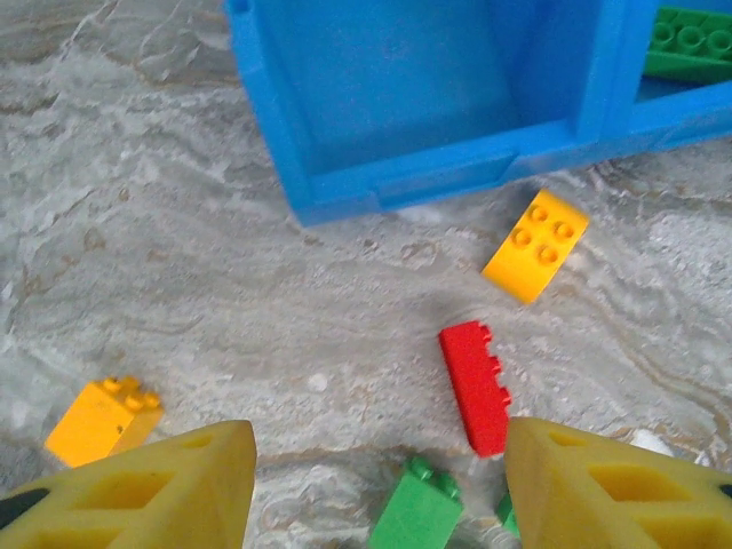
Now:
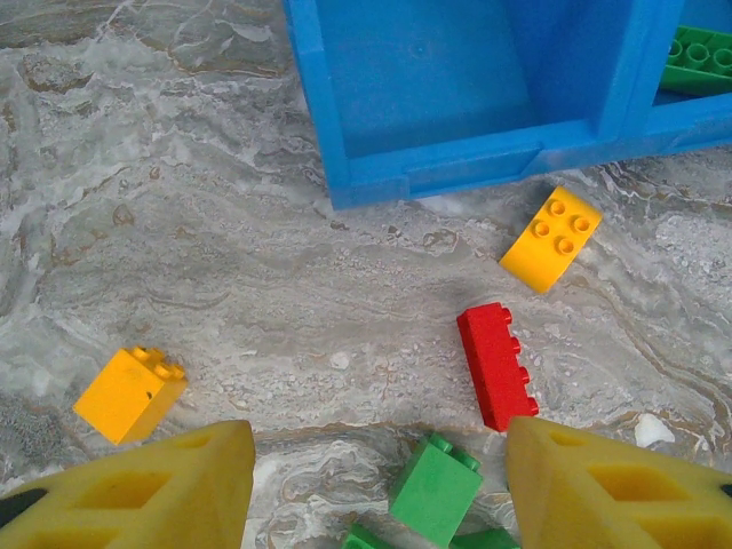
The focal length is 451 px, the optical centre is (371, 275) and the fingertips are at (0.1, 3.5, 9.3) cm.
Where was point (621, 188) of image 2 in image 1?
[611, 187]
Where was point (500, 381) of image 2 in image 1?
[481, 403]
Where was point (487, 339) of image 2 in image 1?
[466, 359]
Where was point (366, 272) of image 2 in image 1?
[342, 289]
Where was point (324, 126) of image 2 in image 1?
[276, 146]
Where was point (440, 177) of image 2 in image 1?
[413, 188]
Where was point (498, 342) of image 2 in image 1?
[476, 362]
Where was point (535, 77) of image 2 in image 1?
[515, 75]
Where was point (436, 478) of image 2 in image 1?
[416, 505]
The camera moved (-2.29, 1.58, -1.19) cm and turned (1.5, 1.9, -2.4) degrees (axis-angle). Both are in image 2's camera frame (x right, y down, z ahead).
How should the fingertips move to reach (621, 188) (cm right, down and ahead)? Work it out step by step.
In image 1: (611, 187)
Lens distortion: small
Without the rotation = (611, 187) rotated by (-1.5, -1.9, 2.4) degrees = (594, 210)
Parallax in x = 594 − 621 = -27 px
Pixels from centre = 594 − 371 = 223 px
Depth = (focal length × move right − pixels from centre × move ahead) ÷ parallax = (451 × (-2.29) − 223 × (-1.19)) ÷ (-27) = (-1032.79 − (-265.37)) ÷ (-27) = -767.42 ÷ (-27) = 28.4 cm
Right of the camera ≈ 16.0 cm
Down from the camera ≈ -5.5 cm
Offset = (right, down, depth) − fingertips = (16.0, -5.5, 28.4) − (0.1, 3.5, 9.3) = (15.9, -9.0, 19.1) cm
If I closed now, would that point be between the fingertips? no
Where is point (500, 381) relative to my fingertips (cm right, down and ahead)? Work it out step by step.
In image 1: (481, 403)
Lens distortion: small
Without the rotation = (481, 403) rotated by (-1.5, -1.9, 2.4) degrees = (460, 419)
Parallax in x = 460 − 500 = -40 px
Pixels from centre = 460 − 371 = 89 px
Depth = (focal length × move right − pixels from centre × move ahead) ÷ parallax = (451 × (-2.29) − 89 × (-1.19)) ÷ (-40) = (-1032.79 − (-105.91)) ÷ (-40) = -926.88 ÷ (-40) = 23.2 cm
Right of the camera = (x − centre x) × depth ÷ focal length = (500 − 371) × 23.2 ÷ 451 = 6.6 cm
Down from the camera = (y − centre y) × depth ÷ focal length = (381 − 275) × 23.2 ÷ 451 = 5.5 cm
Offset = (right, down, depth) − fingertips = (6.6, 5.5, 23.2) − (0.1, 3.5, 9.3) = (6.5, 2.0, 13.9) cm
If I closed now, would that point be between the fingertips? no
